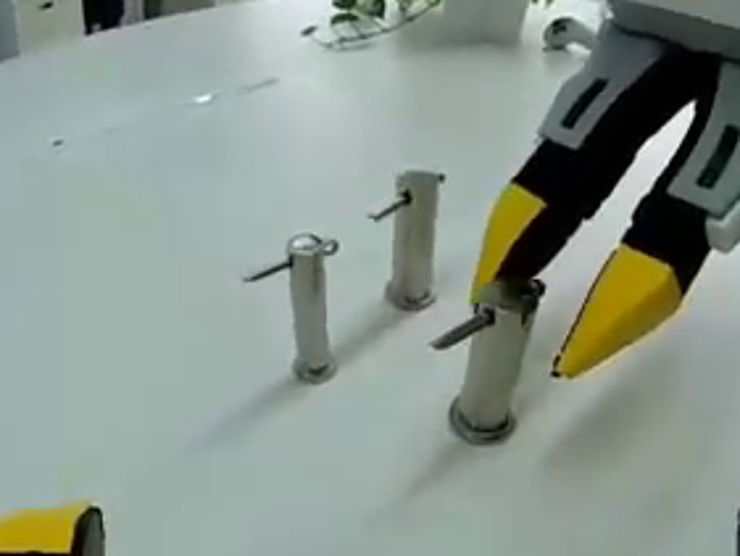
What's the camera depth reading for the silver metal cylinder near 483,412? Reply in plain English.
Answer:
Its depth is about 204mm.
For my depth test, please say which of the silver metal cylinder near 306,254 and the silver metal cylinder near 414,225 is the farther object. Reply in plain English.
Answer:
The silver metal cylinder near 414,225 is the more distant one.
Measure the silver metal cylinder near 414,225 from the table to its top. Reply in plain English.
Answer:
I'd say 66mm.
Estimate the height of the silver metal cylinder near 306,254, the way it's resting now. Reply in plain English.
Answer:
I'd say 64mm.
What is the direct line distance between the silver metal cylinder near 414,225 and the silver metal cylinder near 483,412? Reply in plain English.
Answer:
91mm or so.
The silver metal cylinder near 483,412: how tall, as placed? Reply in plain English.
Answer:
Its top is 63mm up.
